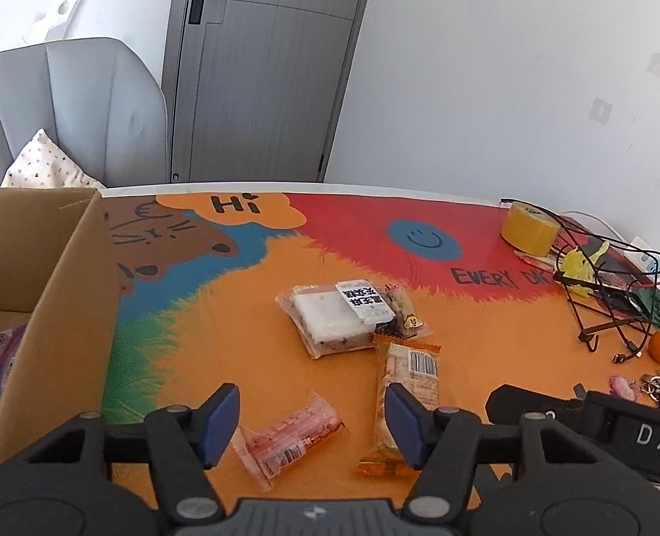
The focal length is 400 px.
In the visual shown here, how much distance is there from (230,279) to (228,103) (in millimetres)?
1621

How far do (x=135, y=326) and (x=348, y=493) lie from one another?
0.18 meters

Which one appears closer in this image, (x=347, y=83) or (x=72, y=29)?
(x=72, y=29)

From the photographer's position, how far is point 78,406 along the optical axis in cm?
13.7

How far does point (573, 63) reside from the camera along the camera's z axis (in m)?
0.74

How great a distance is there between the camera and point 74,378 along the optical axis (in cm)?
13.8

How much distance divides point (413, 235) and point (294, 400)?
0.921 ft

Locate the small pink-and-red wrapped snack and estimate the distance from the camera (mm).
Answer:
(289,439), 189 mm

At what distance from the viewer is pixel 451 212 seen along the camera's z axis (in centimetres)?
55.4

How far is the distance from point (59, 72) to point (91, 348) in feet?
2.50

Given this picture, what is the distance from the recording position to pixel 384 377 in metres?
0.24

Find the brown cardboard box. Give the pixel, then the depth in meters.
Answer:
(52, 287), 0.127 meters

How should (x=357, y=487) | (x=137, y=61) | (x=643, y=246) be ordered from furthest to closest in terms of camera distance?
(x=137, y=61), (x=643, y=246), (x=357, y=487)

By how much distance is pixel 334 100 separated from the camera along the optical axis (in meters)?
1.87

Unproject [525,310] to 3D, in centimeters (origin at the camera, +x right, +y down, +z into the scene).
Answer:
(20.8, 4.2, 38.3)

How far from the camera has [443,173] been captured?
4.090 feet

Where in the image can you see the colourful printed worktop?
[478, 324]

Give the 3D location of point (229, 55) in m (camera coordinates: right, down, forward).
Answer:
(-0.434, -0.958, 1.548)

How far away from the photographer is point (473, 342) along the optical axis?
319 mm

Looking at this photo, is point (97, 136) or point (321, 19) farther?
point (321, 19)
